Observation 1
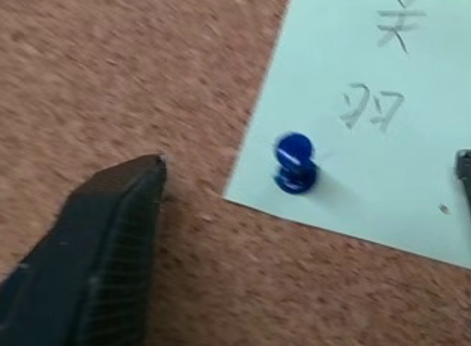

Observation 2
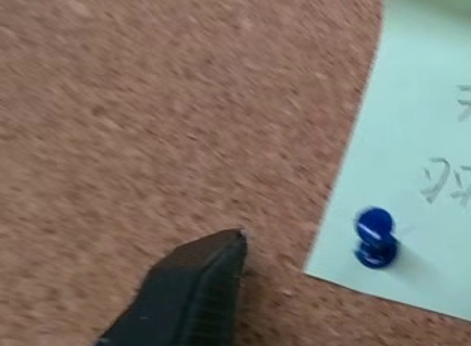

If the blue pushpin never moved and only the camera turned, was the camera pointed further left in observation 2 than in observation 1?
yes

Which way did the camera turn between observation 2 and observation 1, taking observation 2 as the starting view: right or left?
right

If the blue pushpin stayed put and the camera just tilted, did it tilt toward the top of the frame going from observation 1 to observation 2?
yes

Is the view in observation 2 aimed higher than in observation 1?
yes

